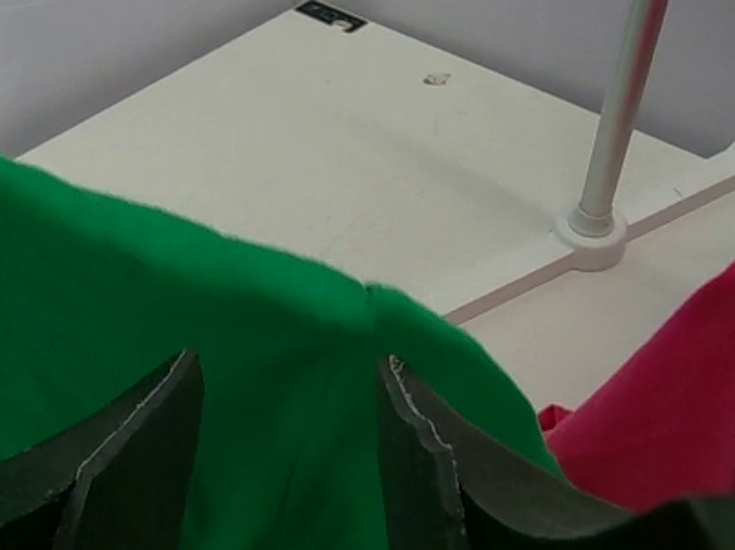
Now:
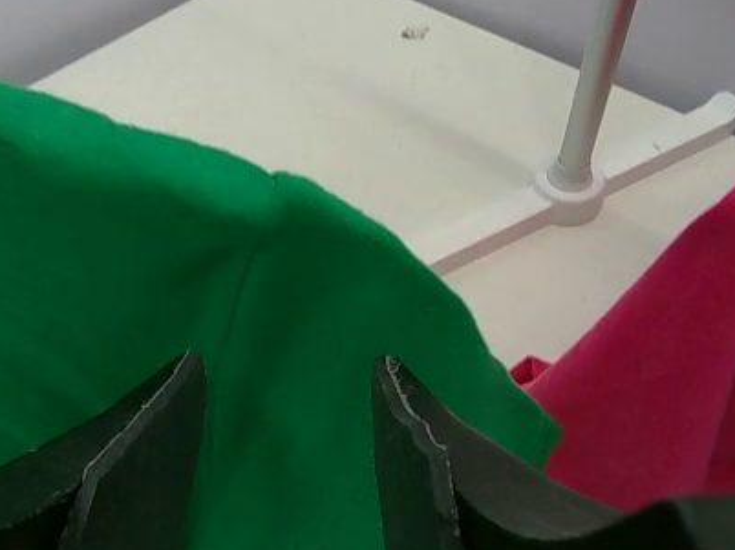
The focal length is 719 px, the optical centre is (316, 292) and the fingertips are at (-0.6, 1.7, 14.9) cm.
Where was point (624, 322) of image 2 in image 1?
[634, 382]
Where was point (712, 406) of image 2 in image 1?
[725, 468]
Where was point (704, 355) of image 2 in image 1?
[717, 419]
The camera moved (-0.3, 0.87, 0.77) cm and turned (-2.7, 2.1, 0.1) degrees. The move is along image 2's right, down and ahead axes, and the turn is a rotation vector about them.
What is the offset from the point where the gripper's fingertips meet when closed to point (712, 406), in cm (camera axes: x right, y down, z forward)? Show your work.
In image 1: (725, 468)
Lens distortion: small
Corrected for the turn = (725, 468) rotated by (2.7, -2.1, -0.1) degrees = (687, 429)
Shift in x = 687 - 712 = -25 px
Pixels from centre = 687 - 316 = 371 px
Depth = (focal length * move right - pixels from centre * move ahead) / shift = (719 * (-0.3) - 371 * 0.77) / (-25) = (-215.7 - 285.67) / (-25) = -501.37 / (-25) = 20.1 cm
Right of the camera = (x - centre x) * depth / focal length = (712 - 316) * 20.1 / 719 = 11.1 cm
Down from the camera = (y - centre y) * depth / focal length = (406 - 292) * 20.1 / 719 = 3.2 cm
Offset = (right, down, depth) - fingertips = (11.1, 3.2, 20.1) - (-0.6, 1.7, 14.9) = (11.7, 1.5, 5.2) cm
Between the fingers? no
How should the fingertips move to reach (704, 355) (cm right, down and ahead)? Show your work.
In image 1: (717, 419)
Lens distortion: small
Corrected for the turn = (717, 419) rotated by (2.7, -2.1, -0.1) degrees = (681, 382)
Shift in y = 382 - 355 = 27 px
Pixels from centre = 382 - 292 = 90 px
Depth = (focal length * move down - pixels from centre * move ahead) / shift = (719 * 0.87 - 90 * 0.77) / 27 = (625.53 - 69.3) / 27 = 556.23 / 27 = 20.6 cm
Right of the camera = (x - centre x) * depth / focal length = (704 - 316) * 20.6 / 719 = 11.1 cm
Down from the camera = (y - centre y) * depth / focal length = (355 - 292) * 20.6 / 719 = 1.8 cm
Offset = (right, down, depth) - fingertips = (11.1, 1.8, 20.6) - (-0.6, 1.7, 14.9) = (11.7, 0.1, 5.7) cm
Between the fingers? no
